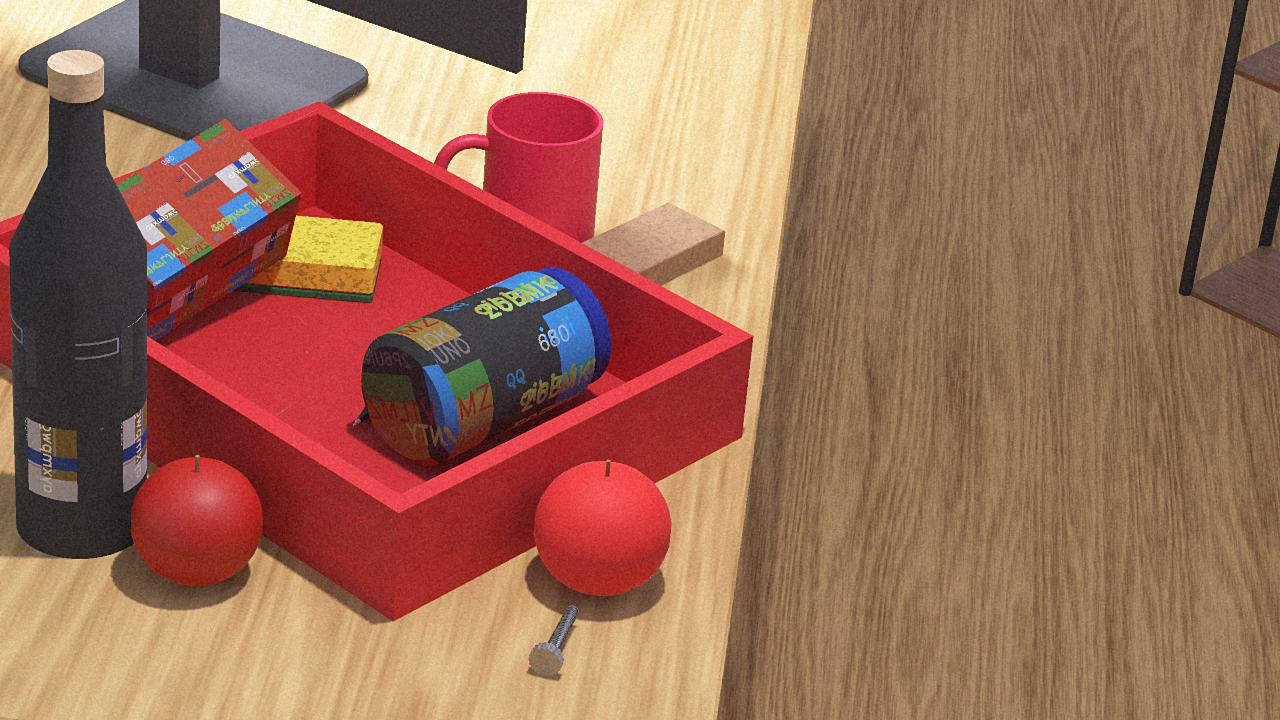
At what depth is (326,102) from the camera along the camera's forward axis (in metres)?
2.362

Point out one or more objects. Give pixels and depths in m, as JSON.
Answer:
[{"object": "mug", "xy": [541, 158], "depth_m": 2.160}, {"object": "box", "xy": [208, 222], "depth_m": 2.037}]

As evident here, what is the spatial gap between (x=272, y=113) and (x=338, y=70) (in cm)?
8.7

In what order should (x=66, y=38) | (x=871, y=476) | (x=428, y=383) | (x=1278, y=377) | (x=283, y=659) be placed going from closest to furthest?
(x=283, y=659)
(x=428, y=383)
(x=66, y=38)
(x=871, y=476)
(x=1278, y=377)

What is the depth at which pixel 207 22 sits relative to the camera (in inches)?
92.19

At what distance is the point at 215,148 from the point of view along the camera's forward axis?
207.1cm

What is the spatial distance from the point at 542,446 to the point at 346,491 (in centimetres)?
12.2

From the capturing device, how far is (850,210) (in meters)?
3.840

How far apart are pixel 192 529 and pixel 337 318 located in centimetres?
33.0

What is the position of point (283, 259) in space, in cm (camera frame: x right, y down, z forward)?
(-23.4, -6.6, 212.0)

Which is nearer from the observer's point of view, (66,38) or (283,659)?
(283,659)

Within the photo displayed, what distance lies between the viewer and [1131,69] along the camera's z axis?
13.879ft

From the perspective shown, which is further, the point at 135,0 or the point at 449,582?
the point at 135,0

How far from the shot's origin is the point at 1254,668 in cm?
311.7

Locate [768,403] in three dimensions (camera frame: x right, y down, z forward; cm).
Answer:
(13.7, 4.7, 345.7)

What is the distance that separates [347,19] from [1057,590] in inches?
42.05

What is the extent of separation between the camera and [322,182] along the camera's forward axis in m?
2.226

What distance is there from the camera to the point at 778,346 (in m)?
3.560
